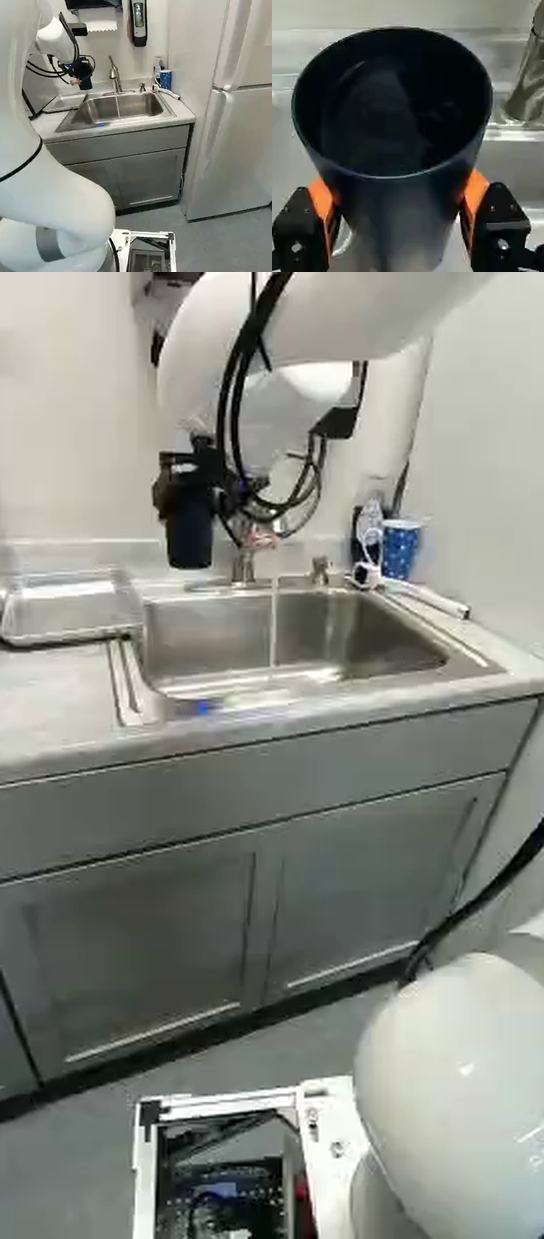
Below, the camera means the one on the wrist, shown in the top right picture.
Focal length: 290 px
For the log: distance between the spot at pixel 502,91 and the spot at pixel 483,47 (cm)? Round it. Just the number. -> 9
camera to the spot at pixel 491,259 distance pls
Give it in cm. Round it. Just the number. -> 12
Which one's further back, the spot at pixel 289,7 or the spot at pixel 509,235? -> spot at pixel 289,7
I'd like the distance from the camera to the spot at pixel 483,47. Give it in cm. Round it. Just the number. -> 47
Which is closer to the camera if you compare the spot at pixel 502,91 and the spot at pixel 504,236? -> spot at pixel 504,236
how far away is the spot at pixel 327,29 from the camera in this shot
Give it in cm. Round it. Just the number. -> 49
